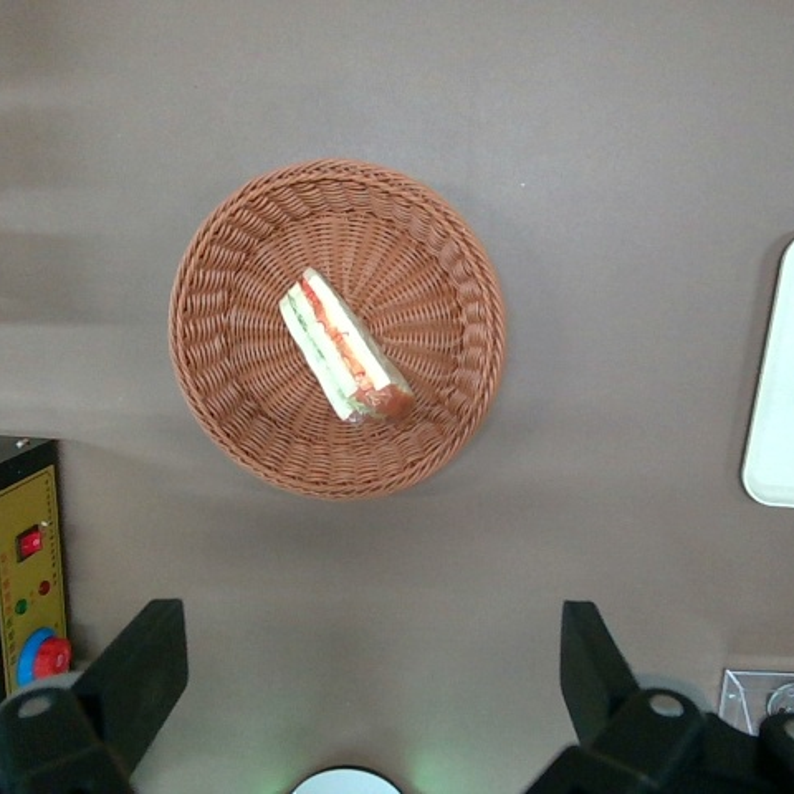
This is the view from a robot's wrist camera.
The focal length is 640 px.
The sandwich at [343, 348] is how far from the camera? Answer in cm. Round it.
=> 52
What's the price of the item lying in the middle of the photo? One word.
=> Unknown
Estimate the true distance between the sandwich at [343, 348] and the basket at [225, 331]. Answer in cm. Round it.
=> 15
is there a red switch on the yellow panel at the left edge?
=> Yes, near its top.
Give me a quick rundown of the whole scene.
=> A round brown wicker basket with a sandwich in it sits on a plain grey surface. A yellow control panel is partly visible at the left, and a white tray-like object and a clear item are cut off at the right. Two black gripper fingers reach in from the bottom corners, with part of a white round object between them.
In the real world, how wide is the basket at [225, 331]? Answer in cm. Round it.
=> 29
